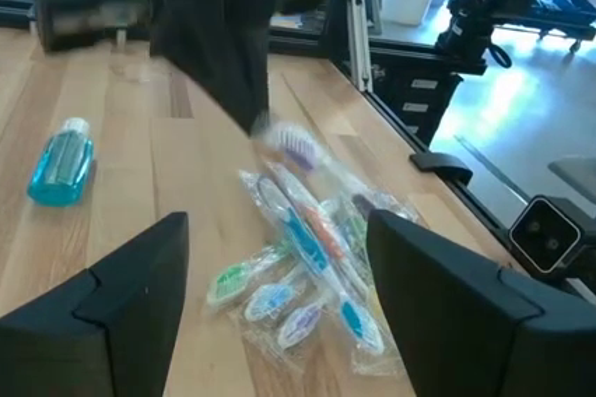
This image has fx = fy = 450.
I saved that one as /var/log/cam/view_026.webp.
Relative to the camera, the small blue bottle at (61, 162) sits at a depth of three hundred twenty-five millimetres.
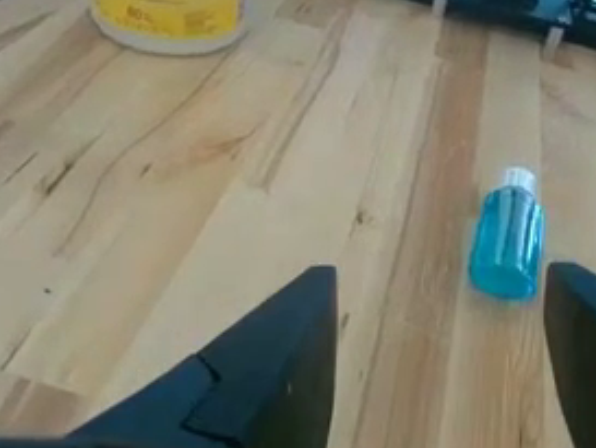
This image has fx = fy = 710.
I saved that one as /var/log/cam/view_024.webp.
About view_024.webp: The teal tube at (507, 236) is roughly thirty-five millimetres across.
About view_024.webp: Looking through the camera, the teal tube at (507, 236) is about three hundred sixty-seven millimetres away.
